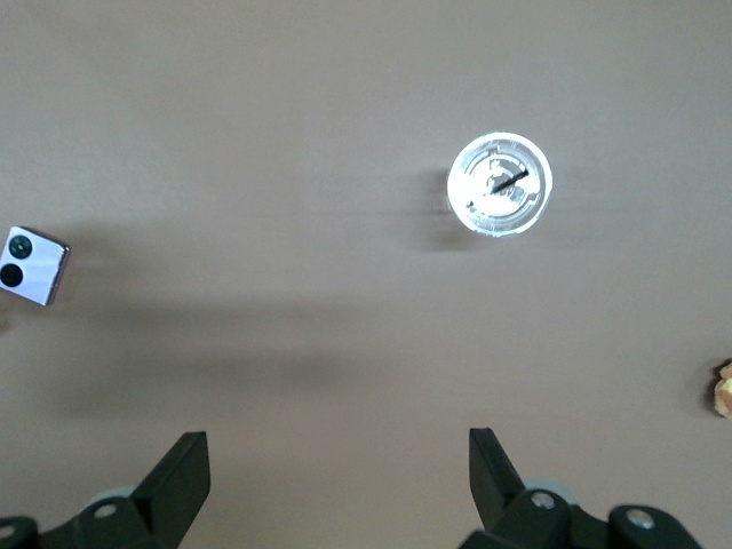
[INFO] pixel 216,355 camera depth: 59.2 cm
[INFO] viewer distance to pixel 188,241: 57.9 cm
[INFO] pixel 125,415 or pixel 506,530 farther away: Pixel 125,415
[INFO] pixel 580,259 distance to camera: 56.1 cm
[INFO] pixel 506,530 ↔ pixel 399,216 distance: 48.9 cm
